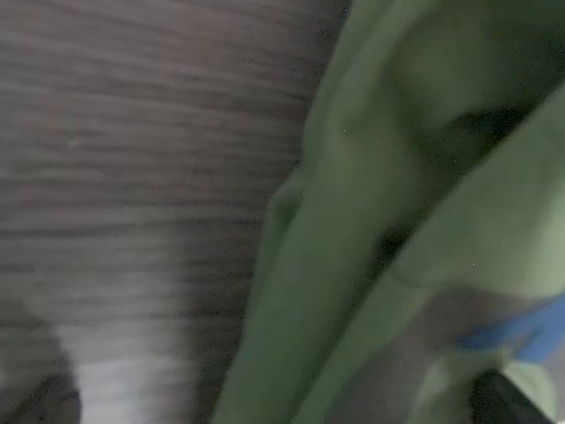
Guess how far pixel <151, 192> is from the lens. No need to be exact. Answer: About 4 inches.
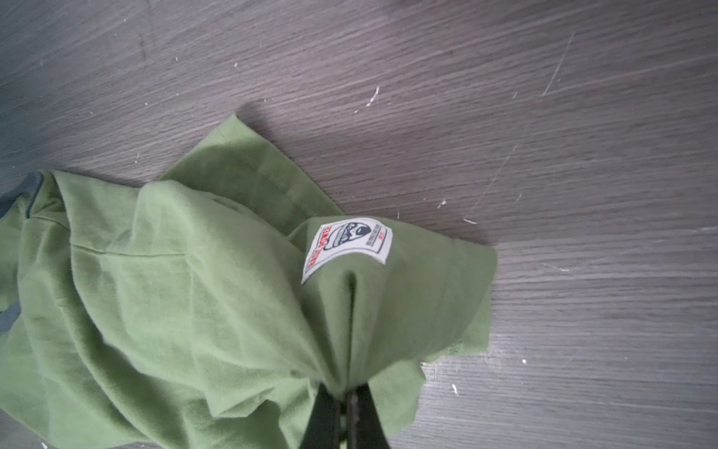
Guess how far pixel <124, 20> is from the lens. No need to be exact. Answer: About 8 inches.
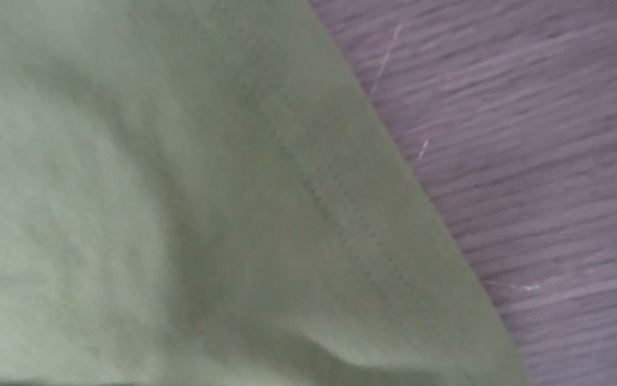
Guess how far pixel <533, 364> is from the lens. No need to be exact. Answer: About 4 inches.
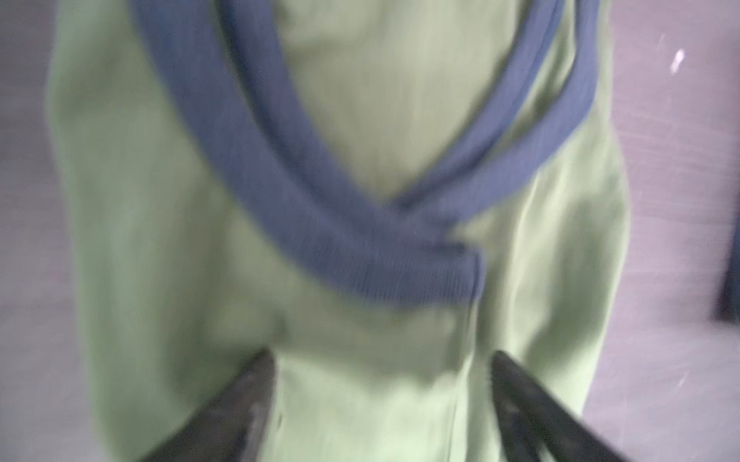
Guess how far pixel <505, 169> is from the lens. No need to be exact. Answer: About 4 inches.
